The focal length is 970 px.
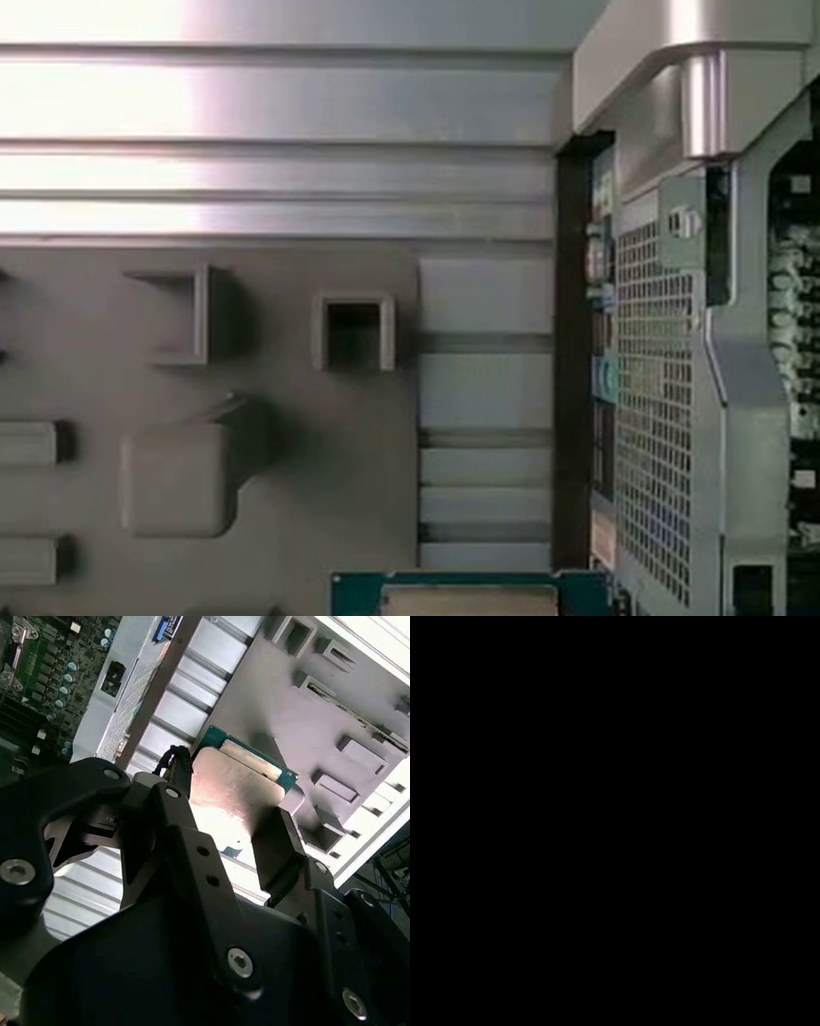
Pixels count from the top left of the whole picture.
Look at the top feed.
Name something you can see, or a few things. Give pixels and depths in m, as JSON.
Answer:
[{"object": "grey holder block", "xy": [134, 460], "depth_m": 0.256}]

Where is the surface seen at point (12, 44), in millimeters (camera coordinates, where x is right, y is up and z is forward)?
(-166, 110, 403)

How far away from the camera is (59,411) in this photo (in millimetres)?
393

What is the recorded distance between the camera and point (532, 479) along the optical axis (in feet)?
1.32

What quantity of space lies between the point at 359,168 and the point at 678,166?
0.547ft

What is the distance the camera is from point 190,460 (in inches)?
10.06

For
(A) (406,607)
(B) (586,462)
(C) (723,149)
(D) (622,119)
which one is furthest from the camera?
(B) (586,462)

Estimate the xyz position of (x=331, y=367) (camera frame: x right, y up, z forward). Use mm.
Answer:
(-32, -24, 391)

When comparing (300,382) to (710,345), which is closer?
(710,345)

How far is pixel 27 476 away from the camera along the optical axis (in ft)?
1.28

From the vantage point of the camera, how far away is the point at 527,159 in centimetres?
40.6

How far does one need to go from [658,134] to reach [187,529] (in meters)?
0.18

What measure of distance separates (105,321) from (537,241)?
18.2 cm

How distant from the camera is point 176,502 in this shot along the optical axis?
0.26 meters

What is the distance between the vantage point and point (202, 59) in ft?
1.33

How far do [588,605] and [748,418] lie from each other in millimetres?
89

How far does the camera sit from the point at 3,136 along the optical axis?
1.320 ft

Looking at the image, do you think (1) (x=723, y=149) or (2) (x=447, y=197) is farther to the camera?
(2) (x=447, y=197)
